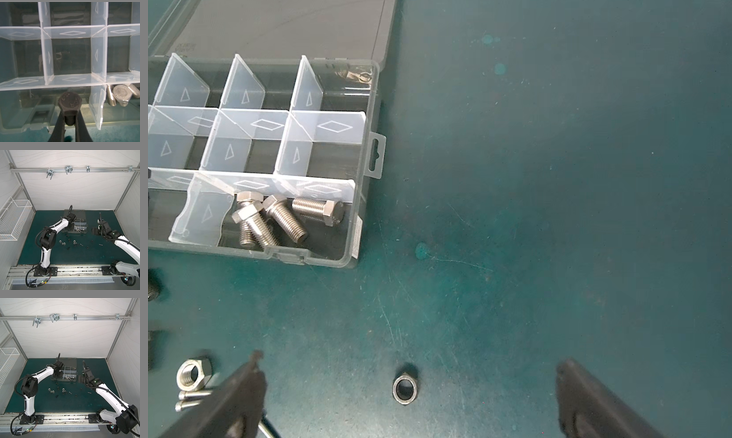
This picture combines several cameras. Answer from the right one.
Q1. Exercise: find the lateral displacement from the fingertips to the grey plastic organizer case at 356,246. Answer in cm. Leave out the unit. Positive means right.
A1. -4

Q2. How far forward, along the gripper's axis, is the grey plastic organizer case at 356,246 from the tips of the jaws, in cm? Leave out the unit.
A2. 17

